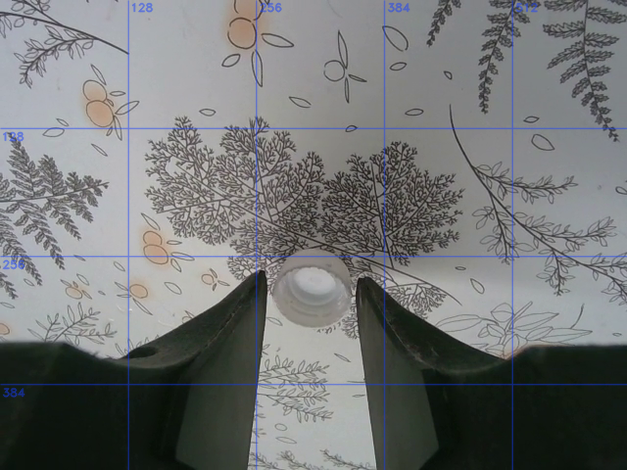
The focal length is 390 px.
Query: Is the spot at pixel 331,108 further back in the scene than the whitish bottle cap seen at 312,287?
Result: No.
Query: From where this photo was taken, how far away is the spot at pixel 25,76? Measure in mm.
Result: Approximately 137 mm.
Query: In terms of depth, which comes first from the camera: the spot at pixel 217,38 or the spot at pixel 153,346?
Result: The spot at pixel 153,346.
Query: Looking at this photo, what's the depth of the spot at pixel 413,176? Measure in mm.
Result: Approximately 138 mm.
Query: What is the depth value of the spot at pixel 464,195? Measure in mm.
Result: Approximately 139 mm.
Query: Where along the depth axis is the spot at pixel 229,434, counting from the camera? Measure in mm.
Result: Approximately 85 mm.
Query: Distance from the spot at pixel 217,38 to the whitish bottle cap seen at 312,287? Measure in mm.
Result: Approximately 94 mm.
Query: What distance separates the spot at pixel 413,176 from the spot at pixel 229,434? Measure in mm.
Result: Approximately 100 mm.
